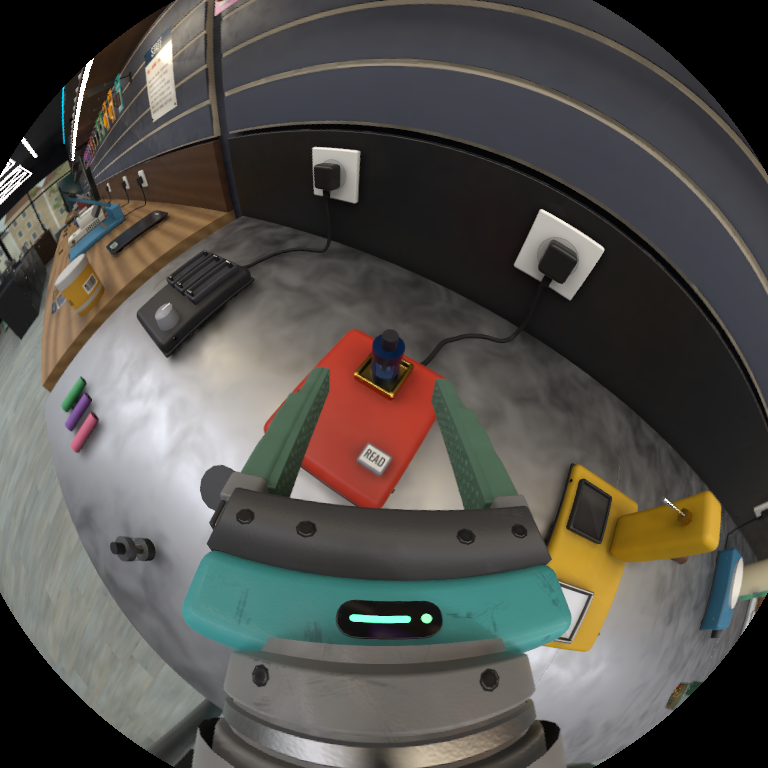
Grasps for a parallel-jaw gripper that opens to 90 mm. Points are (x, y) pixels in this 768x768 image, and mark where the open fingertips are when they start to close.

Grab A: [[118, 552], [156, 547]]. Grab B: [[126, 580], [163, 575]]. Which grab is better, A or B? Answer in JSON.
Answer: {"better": "A", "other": "misses"}

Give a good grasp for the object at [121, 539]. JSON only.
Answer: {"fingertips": [[132, 526], [140, 571]]}

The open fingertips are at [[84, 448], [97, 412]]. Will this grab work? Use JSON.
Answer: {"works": false, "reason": "slips"}

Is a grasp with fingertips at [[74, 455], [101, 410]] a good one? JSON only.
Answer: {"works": true}

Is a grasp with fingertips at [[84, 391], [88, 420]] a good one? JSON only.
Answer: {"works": true}

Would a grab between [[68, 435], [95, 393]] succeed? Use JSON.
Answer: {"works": true}

